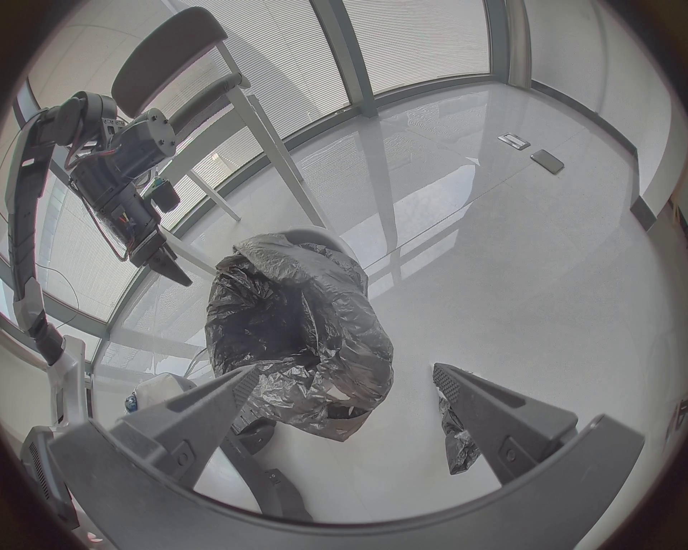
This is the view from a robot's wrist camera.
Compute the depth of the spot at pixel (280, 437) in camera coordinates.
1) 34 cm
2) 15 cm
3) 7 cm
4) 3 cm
1
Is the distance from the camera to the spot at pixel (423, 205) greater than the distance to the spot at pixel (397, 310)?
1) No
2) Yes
2
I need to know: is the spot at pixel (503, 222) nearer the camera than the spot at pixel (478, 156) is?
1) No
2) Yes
2
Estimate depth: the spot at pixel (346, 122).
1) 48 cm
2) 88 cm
2
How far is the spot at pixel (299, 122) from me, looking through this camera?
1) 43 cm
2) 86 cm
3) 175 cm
2
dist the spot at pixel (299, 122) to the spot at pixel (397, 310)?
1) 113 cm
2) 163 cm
1
